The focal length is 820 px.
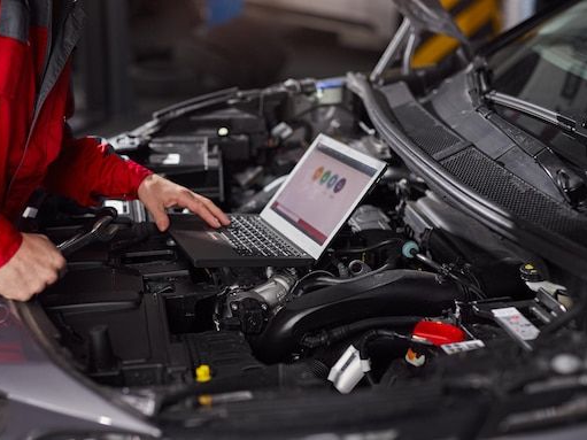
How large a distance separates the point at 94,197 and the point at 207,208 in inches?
12.7

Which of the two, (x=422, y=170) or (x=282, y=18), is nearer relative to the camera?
(x=422, y=170)

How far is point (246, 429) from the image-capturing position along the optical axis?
4.26 ft

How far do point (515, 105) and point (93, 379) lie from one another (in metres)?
1.43

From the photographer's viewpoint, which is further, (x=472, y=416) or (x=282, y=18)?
(x=282, y=18)

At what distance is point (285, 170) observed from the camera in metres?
2.85

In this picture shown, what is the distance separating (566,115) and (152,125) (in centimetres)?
140

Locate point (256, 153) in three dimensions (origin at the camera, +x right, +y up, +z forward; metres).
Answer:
(-0.13, 0.24, 2.98)

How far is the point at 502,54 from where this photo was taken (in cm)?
278

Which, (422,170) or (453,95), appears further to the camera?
(453,95)

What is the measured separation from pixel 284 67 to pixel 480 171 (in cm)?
444

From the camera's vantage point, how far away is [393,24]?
20.7ft

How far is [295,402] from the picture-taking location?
133 centimetres

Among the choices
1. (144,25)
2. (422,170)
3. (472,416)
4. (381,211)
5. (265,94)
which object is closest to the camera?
(472,416)

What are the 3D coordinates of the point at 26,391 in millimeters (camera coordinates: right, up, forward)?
(-476, -306, 1455)

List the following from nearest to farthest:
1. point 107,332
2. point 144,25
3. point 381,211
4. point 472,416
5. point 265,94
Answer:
1. point 472,416
2. point 107,332
3. point 381,211
4. point 265,94
5. point 144,25

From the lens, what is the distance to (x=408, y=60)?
309 centimetres

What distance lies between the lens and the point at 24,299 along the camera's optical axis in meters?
1.66

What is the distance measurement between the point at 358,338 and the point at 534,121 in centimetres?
81

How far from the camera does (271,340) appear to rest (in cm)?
186

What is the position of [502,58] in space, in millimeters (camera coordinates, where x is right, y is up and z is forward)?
(697, 540, 2748)

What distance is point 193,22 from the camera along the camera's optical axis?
5.85 metres

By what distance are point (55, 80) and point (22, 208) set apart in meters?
0.34
